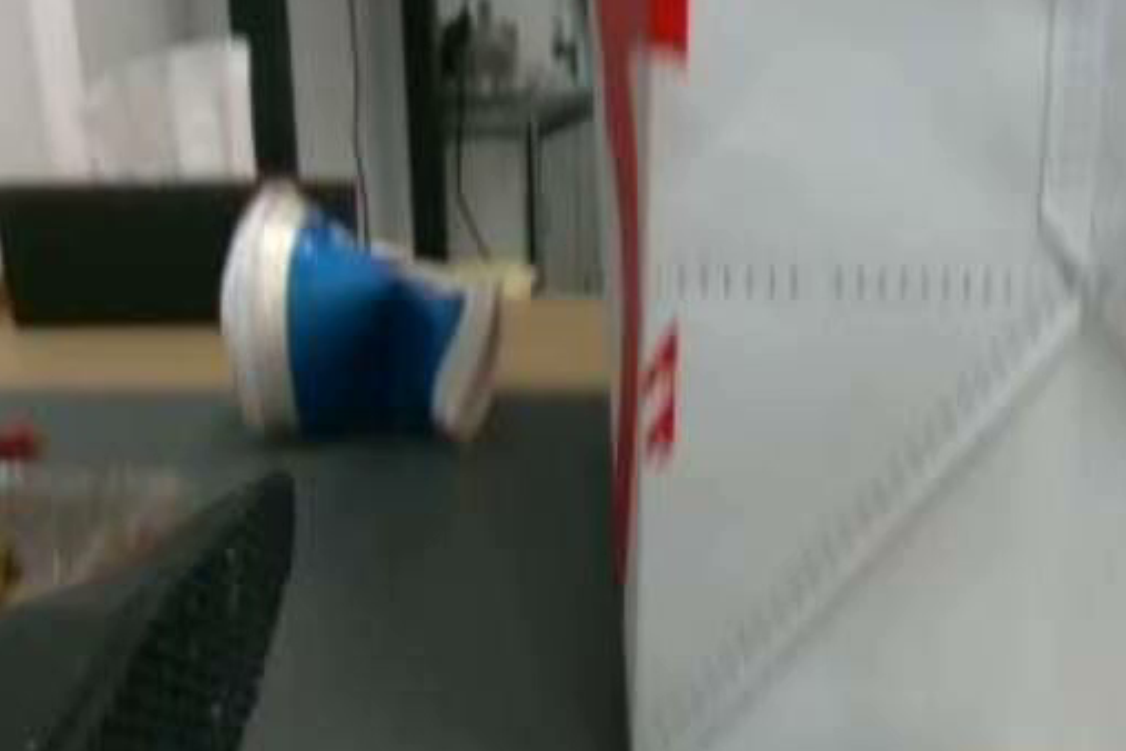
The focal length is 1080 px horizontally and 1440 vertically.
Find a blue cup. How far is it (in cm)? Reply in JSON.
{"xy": [349, 318], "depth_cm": 48.7}
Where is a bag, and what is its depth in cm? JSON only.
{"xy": [949, 214], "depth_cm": 21.6}
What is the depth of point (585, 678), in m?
0.308
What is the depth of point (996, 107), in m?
0.212
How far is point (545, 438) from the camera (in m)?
0.509
